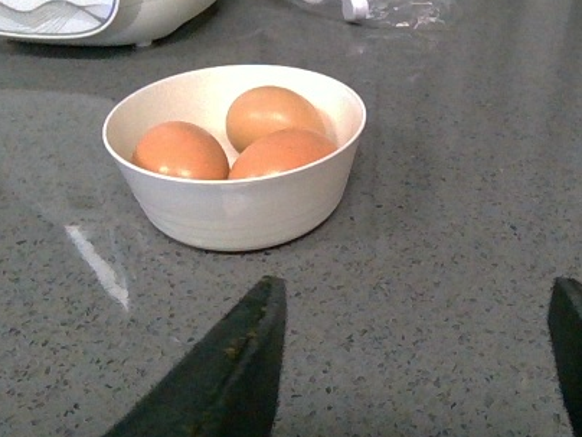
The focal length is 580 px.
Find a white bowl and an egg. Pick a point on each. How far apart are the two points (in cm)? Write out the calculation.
White bowl: at (265, 211), depth ≈ 23.3 cm
Egg: at (176, 149), depth ≈ 24.9 cm
Gap across the image ≈ 4.9 cm
Depth gap = 24.9 - 23.3 = 1.6 cm
Distance = sqrt(gap across the image^2 + depth gap^2) = sqrt(4.9^2 + 1.6^2) = 5.2 cm
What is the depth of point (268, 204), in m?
0.23
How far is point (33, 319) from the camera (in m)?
0.22
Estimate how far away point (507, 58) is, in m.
0.47
